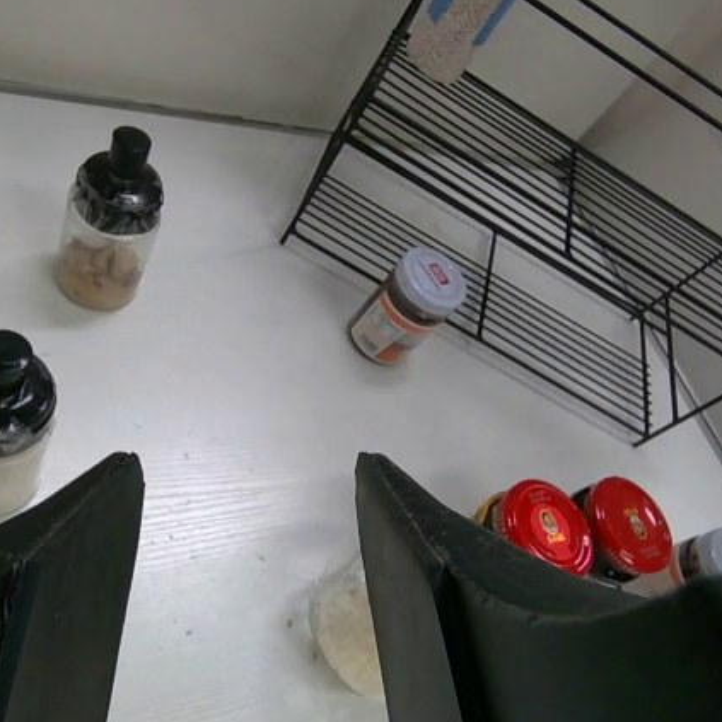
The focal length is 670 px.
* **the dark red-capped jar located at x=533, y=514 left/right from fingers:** 161 millimeters right
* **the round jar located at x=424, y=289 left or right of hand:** right
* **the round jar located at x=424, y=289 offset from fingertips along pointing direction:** 314 millimeters
